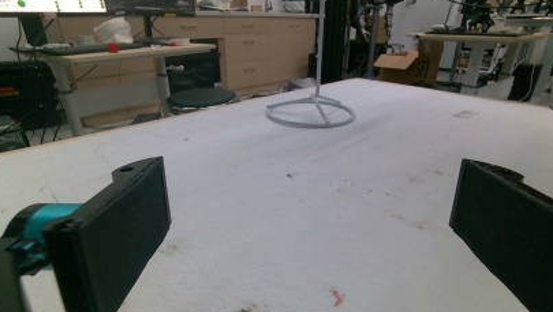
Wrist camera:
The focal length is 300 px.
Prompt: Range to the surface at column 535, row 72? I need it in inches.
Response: 103

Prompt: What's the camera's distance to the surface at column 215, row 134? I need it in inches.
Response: 15

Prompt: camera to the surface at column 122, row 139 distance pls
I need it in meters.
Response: 0.37

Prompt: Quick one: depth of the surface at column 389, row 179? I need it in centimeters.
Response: 28

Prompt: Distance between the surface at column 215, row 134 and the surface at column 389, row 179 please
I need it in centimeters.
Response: 22

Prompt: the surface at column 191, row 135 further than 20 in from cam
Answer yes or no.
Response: no

